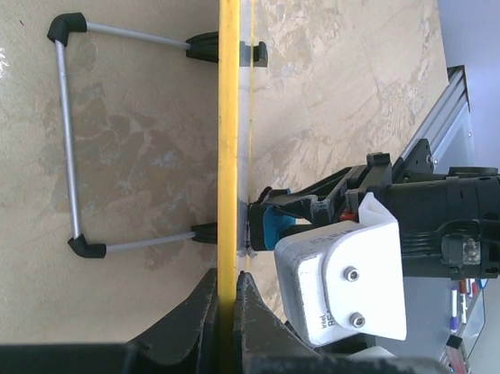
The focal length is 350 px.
Q: How far are the fingers' ends from the thin metal rod near <92, 26>? [millimeters] Tell me briefly.
A: 196mm in a straight line.
